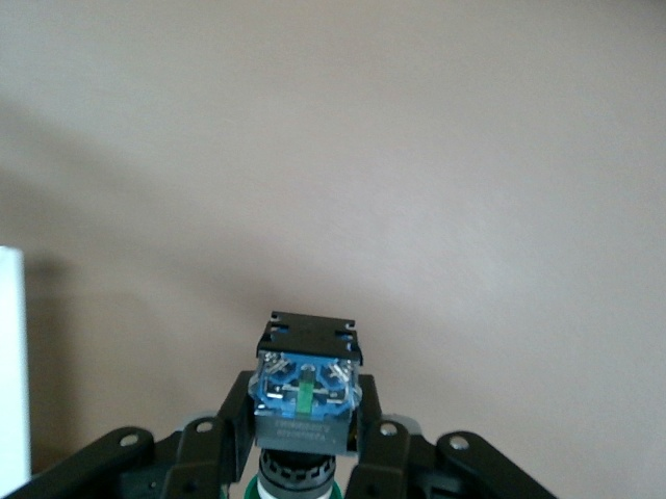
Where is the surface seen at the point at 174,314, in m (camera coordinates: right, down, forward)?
(-0.142, 0.056, 0.352)

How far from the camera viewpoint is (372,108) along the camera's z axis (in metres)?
0.340

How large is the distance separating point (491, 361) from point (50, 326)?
389 mm

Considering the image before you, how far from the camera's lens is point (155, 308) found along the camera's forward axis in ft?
1.160

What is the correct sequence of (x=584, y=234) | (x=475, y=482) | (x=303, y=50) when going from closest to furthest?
(x=475, y=482) → (x=584, y=234) → (x=303, y=50)

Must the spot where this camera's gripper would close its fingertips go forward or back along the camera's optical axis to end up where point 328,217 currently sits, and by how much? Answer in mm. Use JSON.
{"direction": "forward", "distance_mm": 178}

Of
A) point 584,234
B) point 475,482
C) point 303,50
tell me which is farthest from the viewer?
point 303,50

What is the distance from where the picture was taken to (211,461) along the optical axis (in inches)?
3.96

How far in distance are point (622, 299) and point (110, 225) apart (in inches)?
17.24

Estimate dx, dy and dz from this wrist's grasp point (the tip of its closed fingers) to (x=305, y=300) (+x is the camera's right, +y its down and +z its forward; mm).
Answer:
(-15, -17, 179)

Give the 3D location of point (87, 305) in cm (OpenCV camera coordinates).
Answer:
(-22.3, 4.9, 35.9)

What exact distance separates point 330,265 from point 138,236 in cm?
17.3

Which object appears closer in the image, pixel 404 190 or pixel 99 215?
pixel 404 190

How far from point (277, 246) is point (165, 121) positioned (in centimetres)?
15.1

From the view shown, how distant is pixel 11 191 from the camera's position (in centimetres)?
36.4

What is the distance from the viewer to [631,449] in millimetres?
318

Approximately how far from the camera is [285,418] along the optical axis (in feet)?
0.431

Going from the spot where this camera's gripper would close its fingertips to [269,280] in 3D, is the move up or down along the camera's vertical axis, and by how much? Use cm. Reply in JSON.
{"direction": "up", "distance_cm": 3.5}

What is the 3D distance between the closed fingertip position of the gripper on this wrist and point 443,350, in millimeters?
197

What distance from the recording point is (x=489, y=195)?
0.330 m

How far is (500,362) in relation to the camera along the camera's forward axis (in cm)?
32.8

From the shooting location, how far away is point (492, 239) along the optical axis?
330mm

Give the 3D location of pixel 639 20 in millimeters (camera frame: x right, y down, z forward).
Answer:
(244, -186, 322)

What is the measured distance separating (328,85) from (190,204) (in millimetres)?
157

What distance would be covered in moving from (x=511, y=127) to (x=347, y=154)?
137mm

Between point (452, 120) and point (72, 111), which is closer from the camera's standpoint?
point (452, 120)

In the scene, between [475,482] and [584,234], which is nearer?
[475,482]
